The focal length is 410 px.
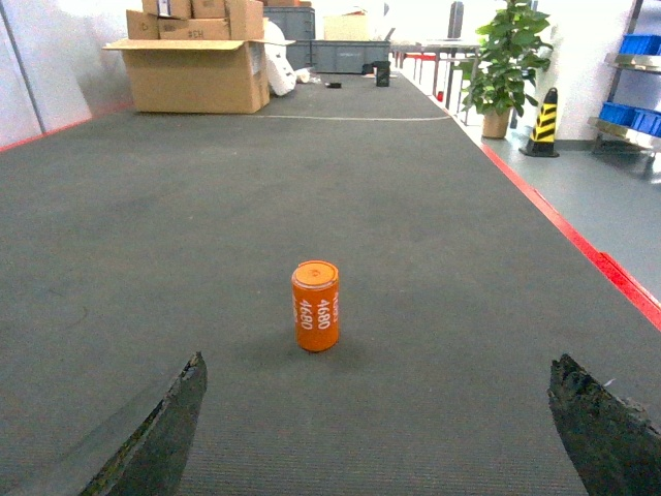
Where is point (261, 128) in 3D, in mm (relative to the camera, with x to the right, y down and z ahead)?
(-241, -410, 1322)

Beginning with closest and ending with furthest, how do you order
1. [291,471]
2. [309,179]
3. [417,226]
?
[291,471]
[417,226]
[309,179]

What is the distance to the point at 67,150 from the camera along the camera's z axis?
1.097m

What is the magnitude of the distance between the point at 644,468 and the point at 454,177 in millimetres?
882

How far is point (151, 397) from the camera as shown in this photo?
0.082 m

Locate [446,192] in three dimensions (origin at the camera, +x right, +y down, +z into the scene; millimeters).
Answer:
(217, -126, 818)

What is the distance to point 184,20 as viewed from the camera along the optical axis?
144.4cm

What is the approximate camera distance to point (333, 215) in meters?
0.713

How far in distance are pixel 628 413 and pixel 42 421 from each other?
0.413 m

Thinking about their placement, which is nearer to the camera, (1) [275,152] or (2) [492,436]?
(2) [492,436]

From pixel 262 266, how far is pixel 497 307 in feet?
0.989

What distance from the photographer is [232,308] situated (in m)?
0.472

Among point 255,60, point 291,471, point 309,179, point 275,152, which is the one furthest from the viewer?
point 255,60

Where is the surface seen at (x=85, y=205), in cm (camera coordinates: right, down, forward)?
(-46.1, -9.4, 75.3)

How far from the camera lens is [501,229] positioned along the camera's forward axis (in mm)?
666

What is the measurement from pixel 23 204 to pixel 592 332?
927 mm

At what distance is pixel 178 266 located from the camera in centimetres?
55.7

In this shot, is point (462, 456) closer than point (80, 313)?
Yes

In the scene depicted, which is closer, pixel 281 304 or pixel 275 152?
pixel 281 304

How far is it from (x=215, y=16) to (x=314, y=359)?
5.046 feet

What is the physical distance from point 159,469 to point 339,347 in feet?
1.131

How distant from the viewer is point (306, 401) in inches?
14.10

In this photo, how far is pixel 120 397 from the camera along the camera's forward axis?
359 mm
